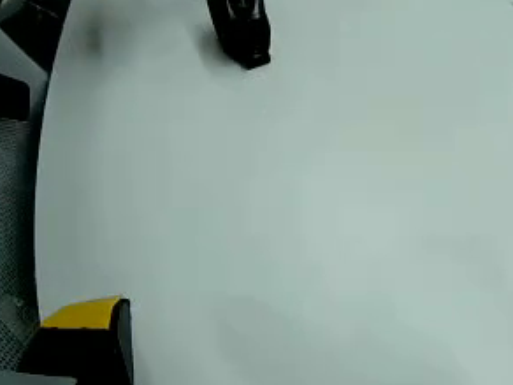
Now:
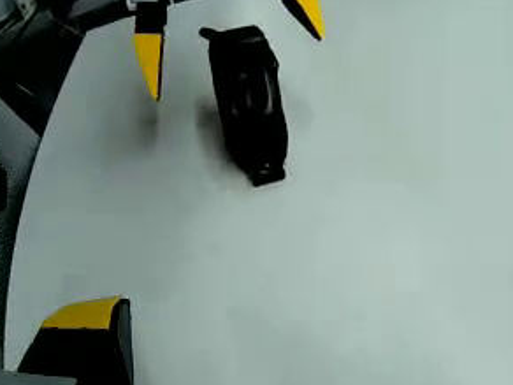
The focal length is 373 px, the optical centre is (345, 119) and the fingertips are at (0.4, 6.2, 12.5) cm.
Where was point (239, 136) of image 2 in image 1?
[233, 34]
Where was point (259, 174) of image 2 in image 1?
[250, 59]
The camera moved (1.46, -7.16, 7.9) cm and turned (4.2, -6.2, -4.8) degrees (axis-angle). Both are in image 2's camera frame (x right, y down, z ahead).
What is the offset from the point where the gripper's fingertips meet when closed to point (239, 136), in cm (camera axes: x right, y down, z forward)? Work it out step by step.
In image 1: (233, 34)
Lens distortion: too large to triangulate
Depth ~ 25.5 cm
Right of the camera ~ -7.4 cm
Down from the camera ~ 1.2 cm
Offset = (right, down, depth) - fingertips = (-7.4, 1.2, 25.5) - (0.4, 6.2, 12.5) = (-7.8, -5.0, 13.0) cm
Between the fingers? no
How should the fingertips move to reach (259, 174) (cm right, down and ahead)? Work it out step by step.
In image 1: (250, 59)
Lens distortion: small
With the camera's turn undone = (250, 59) rotated by (-4.2, 6.2, 4.8) degrees = (297, 82)
Parallax in y = 82 - 174 = -92 px
Pixels from centre = 82 - 119 = -37 px
Depth = (focal length * move down - pixels from centre * move ahead) / parallax = (373 * (-7.16) - (-37) * 7.9) / (-92) = (-2670.68 - (-292.3)) / (-92) = -2378.38 / (-92) = 25.9 cm
Right of the camera ~ -6.1 cm
Down from the camera ~ 3.9 cm
Offset = (right, down, depth) - fingertips = (-6.1, 3.9, 25.9) - (0.4, 6.2, 12.5) = (-6.5, -2.3, 13.4) cm
Between the fingers? no
